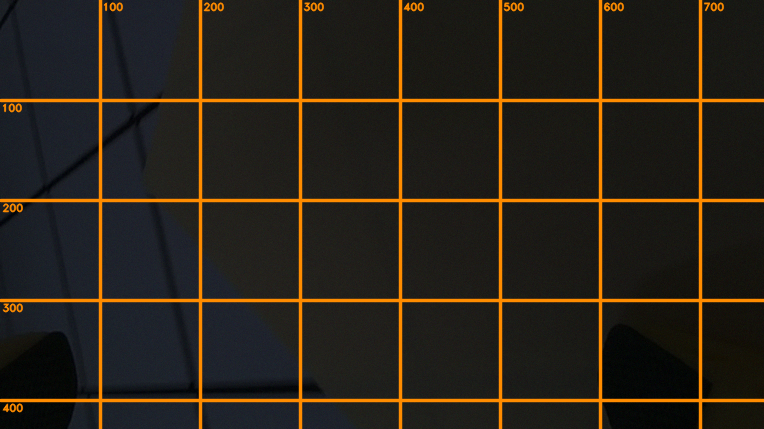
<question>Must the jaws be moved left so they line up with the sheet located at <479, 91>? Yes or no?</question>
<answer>No.</answer>
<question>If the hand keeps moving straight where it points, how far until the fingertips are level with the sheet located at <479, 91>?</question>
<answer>Approx. 3.7 centimetres.</answer>
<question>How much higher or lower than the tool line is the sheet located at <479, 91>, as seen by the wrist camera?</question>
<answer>3.4 centimetres up.</answer>
